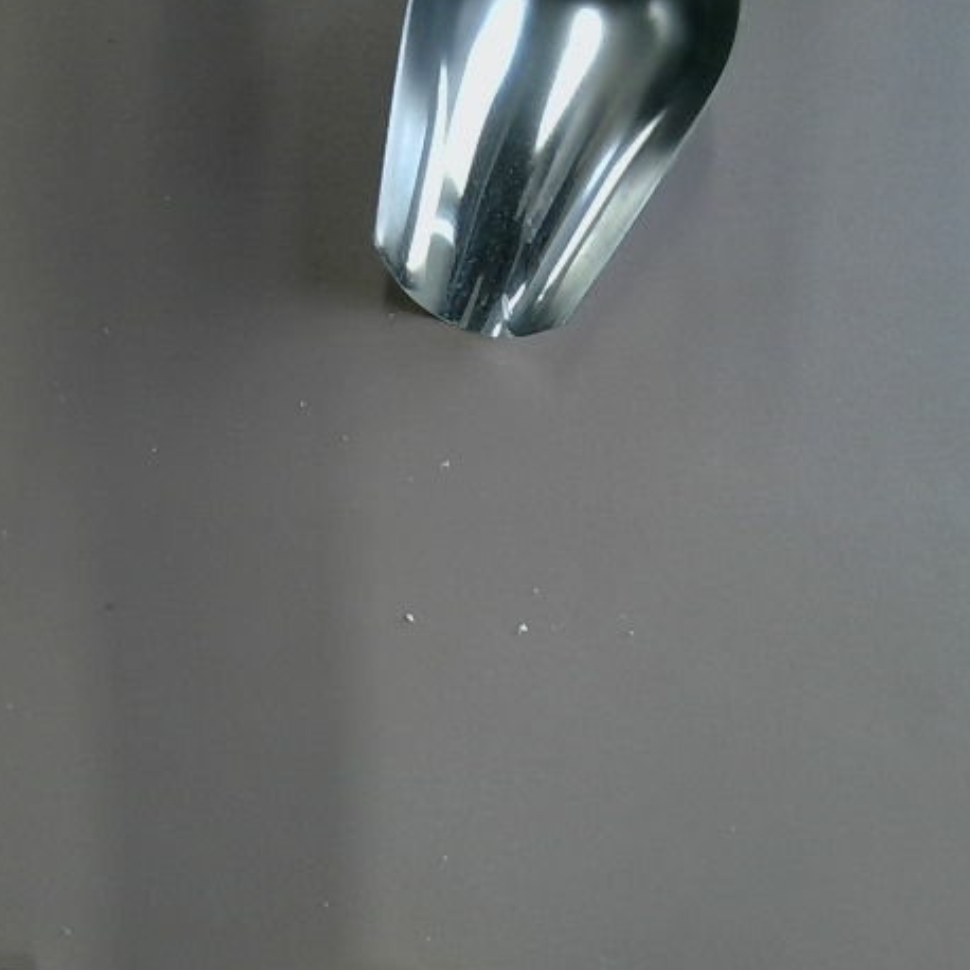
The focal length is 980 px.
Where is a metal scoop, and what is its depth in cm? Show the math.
Position in the image: (545, 106)
Edges: (388, 132), (663, 171)
Size in pixels = sqrt((663 - 388)^2 + (171 - 132)^2) = 278 px
Physical size: about 8.7 cm
Distance = focal length * physical size / size in pixels = 980 * 8.7 / 278 = 30.7 cm
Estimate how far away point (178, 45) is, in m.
0.330
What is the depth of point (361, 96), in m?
0.329
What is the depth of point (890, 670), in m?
0.339
